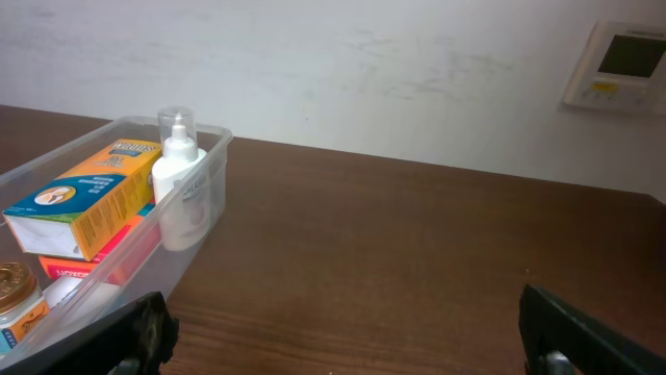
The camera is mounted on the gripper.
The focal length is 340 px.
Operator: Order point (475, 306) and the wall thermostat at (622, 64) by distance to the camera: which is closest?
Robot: Point (475, 306).
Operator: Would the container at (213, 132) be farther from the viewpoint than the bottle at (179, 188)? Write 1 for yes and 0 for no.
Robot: 1
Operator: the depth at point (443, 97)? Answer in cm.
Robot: 56.5 centimeters.
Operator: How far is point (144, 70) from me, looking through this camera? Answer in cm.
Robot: 59.2 centimeters.
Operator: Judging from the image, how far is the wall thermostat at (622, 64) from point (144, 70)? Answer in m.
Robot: 0.776 meters.
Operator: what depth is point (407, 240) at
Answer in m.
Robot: 0.412 meters.
